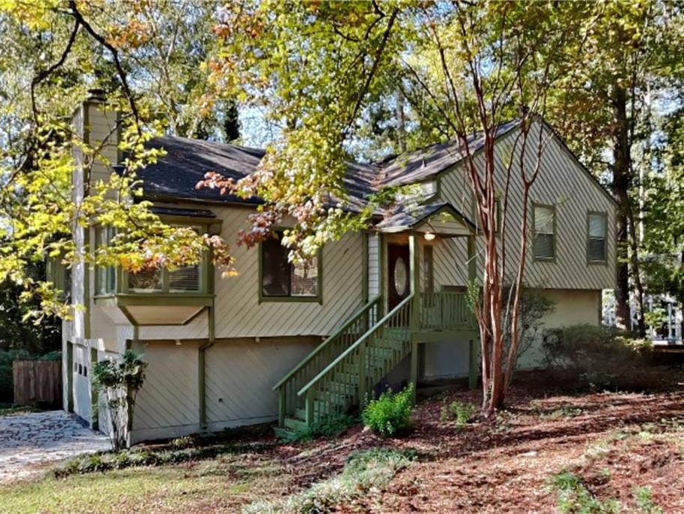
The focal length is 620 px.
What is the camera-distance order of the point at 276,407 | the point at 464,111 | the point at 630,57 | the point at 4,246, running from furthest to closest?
the point at 630,57
the point at 276,407
the point at 464,111
the point at 4,246

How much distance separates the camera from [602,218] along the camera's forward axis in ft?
55.9

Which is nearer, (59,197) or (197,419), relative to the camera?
(59,197)

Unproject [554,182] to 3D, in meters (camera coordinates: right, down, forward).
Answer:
(5.57, -1.95, 16.11)

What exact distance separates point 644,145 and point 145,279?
23069 mm

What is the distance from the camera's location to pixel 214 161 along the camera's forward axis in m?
13.5

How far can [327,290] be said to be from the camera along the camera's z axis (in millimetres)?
12917

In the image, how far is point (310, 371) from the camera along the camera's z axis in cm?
1252

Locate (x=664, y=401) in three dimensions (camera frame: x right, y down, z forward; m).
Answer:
(5.42, 2.42, 10.28)

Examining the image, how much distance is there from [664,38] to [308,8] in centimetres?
1183

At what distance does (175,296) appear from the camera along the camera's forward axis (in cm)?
1093

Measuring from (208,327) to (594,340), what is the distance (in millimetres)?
7931

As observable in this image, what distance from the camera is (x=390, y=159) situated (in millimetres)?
17863

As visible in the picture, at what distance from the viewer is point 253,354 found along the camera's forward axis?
1263cm

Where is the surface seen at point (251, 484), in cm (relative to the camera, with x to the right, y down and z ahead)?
(-112, 284, 767)

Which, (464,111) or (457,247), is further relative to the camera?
(457,247)

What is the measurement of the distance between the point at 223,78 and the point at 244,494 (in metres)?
5.43

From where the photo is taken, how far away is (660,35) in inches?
610

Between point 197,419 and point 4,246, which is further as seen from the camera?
point 197,419

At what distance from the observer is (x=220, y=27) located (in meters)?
7.92

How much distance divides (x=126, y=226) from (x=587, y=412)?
7.36 meters

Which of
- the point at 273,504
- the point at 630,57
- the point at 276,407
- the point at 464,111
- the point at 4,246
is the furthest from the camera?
the point at 630,57

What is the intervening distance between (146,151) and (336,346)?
580cm
